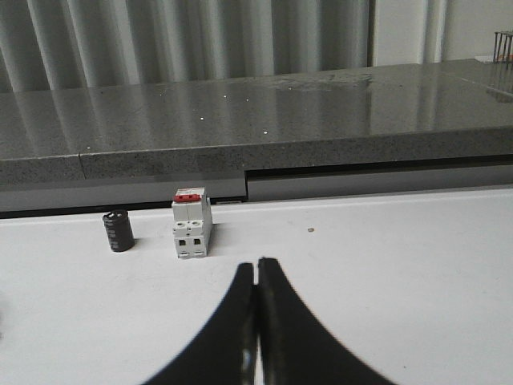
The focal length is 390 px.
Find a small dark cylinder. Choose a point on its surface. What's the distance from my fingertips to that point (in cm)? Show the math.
Where the fingertips would meet: pixel (264, 291), depth ≈ 11.7 cm
Small dark cylinder: pixel (116, 220), depth ≈ 48.1 cm
Forward = object depth - fingertip depth = 48.1 - 11.7 = 36.4 cm
Right of the fingertips ≈ -17.0 cm
Down from the fingertips ≈ 1.4 cm
Distance = √(forward² + right² + down²) = √(36.4² + (-17.0)² + 1.4²) = 40.2 cm
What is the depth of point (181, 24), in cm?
97.7
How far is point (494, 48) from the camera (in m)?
1.015
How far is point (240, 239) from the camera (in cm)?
50.4
